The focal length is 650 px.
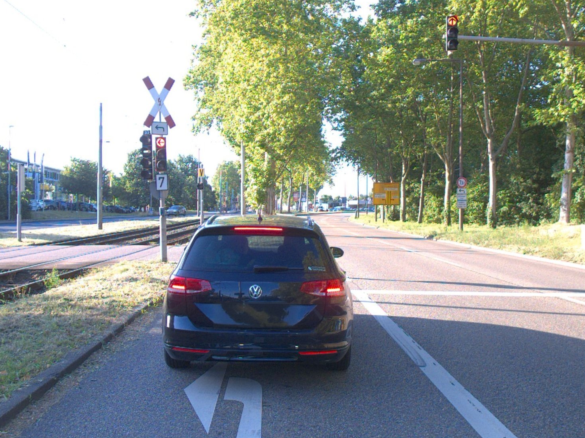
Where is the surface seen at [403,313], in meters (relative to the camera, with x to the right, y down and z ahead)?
(1.68, 1.37, 9.80)

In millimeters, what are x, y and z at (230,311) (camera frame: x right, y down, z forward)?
(-521, 744, 5449)

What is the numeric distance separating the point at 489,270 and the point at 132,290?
10.4 metres

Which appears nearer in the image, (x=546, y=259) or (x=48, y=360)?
(x=48, y=360)

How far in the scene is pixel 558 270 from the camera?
1780 centimetres

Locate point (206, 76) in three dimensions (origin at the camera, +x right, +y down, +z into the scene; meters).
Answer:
(-7.74, -12.29, 58.11)

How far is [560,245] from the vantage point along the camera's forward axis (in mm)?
22105

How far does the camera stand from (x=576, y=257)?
20.6 m

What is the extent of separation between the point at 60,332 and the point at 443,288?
26.4 ft

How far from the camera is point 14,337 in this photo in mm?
6949

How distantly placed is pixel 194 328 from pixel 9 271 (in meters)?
12.1

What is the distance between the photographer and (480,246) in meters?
29.1

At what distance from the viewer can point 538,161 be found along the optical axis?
51.5 m

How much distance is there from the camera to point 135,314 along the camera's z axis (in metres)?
8.67

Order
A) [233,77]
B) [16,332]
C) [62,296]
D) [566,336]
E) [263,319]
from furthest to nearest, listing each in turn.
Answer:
1. [233,77]
2. [62,296]
3. [566,336]
4. [16,332]
5. [263,319]

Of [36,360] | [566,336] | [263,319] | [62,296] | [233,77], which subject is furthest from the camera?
[233,77]

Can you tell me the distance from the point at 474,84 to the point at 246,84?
15171 mm

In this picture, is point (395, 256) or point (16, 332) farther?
point (395, 256)

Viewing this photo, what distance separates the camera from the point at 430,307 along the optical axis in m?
10.4

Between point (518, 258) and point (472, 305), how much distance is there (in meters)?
12.5

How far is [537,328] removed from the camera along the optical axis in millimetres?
8728

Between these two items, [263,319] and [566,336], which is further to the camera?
[566,336]

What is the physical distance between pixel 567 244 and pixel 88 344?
21182 millimetres
